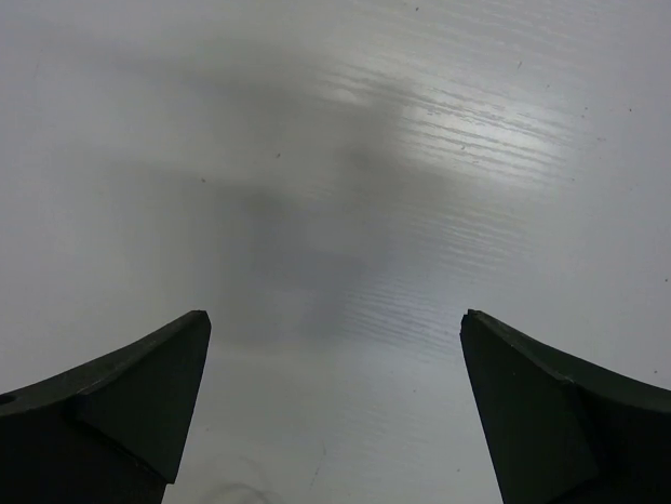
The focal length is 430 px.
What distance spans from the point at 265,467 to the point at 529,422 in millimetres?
213

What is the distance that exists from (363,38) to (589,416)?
0.565 ft

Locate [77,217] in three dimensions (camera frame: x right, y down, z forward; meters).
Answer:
(-0.137, -0.018, 0.227)

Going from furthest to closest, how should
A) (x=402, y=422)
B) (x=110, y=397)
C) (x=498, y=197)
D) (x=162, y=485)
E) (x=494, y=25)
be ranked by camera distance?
(x=402, y=422)
(x=498, y=197)
(x=494, y=25)
(x=162, y=485)
(x=110, y=397)

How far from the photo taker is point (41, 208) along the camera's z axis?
22.7cm

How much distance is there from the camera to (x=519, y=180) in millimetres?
200

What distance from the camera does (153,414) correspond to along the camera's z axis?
106 millimetres

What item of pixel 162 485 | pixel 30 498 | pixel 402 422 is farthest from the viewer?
pixel 402 422

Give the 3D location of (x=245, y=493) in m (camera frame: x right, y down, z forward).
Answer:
(-0.058, 0.157, 0.272)

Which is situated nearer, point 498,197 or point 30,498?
point 30,498

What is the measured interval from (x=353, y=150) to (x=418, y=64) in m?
0.048

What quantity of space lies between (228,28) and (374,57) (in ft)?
0.220

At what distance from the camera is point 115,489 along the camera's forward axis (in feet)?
0.287

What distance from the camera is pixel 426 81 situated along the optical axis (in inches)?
7.54

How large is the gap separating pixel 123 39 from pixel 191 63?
0.033 m

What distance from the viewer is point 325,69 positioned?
0.194 metres

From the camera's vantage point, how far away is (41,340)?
0.825ft

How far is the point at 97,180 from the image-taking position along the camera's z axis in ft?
0.720

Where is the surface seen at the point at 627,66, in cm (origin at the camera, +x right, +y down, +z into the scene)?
(12.6, -8.0, 18.2)

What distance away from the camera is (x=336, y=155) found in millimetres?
205

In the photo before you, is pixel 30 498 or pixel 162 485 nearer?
pixel 30 498

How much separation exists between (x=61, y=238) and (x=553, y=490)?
249mm
